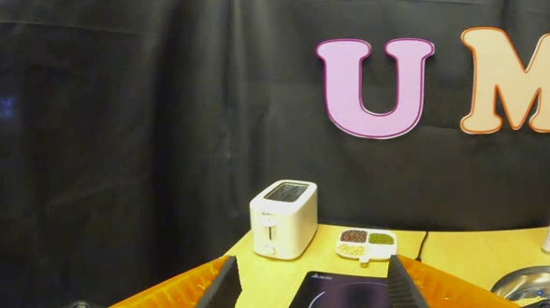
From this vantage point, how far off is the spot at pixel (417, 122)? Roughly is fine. 0.71 meters.
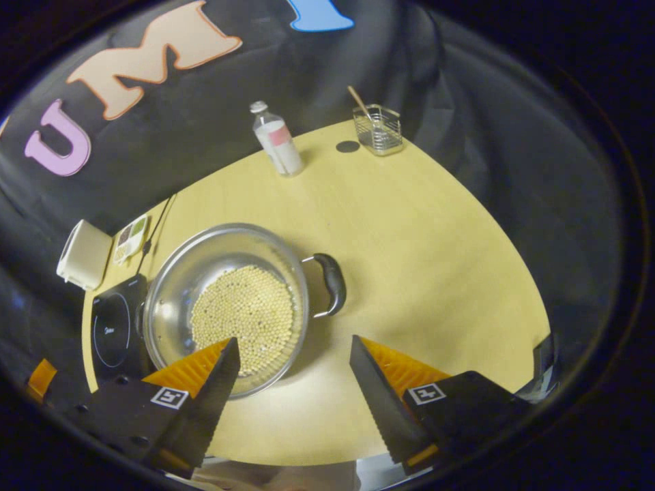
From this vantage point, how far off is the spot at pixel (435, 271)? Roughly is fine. 0.30 meters.
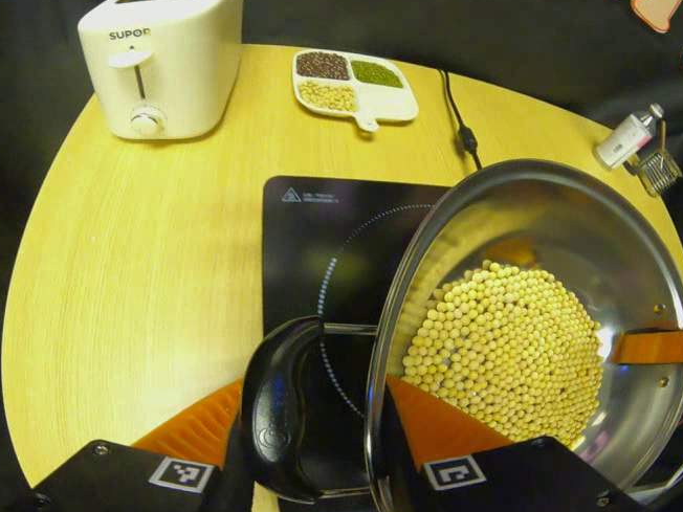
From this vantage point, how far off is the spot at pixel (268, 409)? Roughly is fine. 0.10 meters.
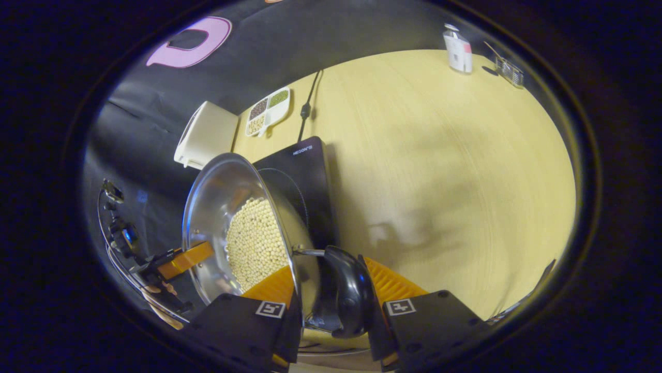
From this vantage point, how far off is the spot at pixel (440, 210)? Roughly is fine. 0.14 meters.
